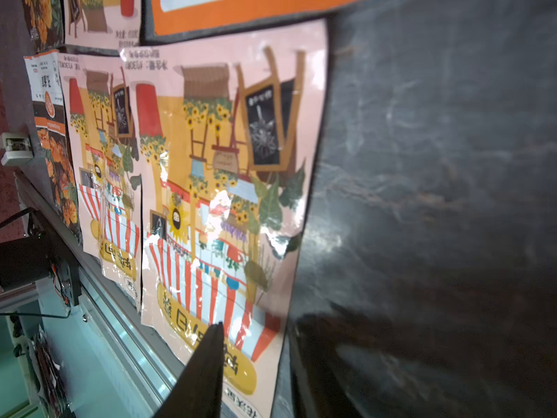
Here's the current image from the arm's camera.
<question>Which is nearer to us in this shot, the spot at x=399, y=163 or the spot at x=250, y=109?</question>
<answer>spot at x=399, y=163</answer>
<question>Is it the pink sunflower bag at x=223, y=180 or the spot at x=131, y=287 that's closer to the camera?</question>
<answer>pink sunflower bag at x=223, y=180</answer>
<question>From this vantage point, how far off is the spot at x=152, y=233? Give it in mm. Roughly is fine. Just the number.</question>
<answer>149</answer>
<question>The spot at x=221, y=341 or the spot at x=131, y=361, which one's closer?</question>
<answer>spot at x=221, y=341</answer>
<question>Work out how far the spot at x=335, y=282 is from the camera's viewpoint. Give it in mm. Roughly is fine. Just the number.</question>
<answer>86</answer>
<question>How far do you reckon the spot at x=399, y=163 is from the pink sunflower bag at x=223, y=180? Give it in mm. Roughly is fine. Just the number.</question>
<answer>68</answer>
